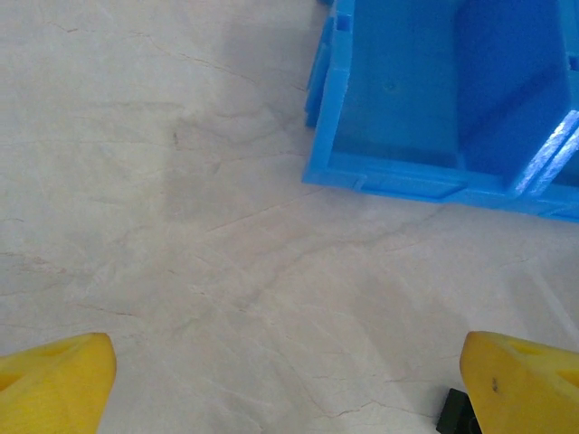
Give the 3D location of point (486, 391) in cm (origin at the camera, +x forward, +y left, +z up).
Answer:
(8.3, -4.7, -4.1)

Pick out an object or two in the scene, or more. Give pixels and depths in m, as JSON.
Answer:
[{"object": "black brick", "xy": [457, 413], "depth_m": 0.241}]

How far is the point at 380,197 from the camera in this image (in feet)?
0.97

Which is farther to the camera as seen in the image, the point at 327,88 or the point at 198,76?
the point at 198,76

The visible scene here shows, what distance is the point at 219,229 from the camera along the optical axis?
27.4 centimetres

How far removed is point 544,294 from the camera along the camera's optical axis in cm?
29.0

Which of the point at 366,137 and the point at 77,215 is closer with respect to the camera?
the point at 77,215

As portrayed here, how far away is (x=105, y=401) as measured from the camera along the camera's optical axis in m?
0.09

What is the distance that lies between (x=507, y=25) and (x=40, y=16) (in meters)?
0.38

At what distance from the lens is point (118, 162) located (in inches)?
10.96

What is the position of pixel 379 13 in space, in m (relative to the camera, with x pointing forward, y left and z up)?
(0.339, -0.091, 0.197)

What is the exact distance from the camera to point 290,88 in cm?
31.2

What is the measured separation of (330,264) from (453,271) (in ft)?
0.34

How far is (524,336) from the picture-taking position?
280 millimetres

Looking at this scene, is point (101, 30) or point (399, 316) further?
point (101, 30)

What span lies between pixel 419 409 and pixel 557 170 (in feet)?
0.62

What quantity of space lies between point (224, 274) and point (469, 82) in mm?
267

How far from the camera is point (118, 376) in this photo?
0.24 metres
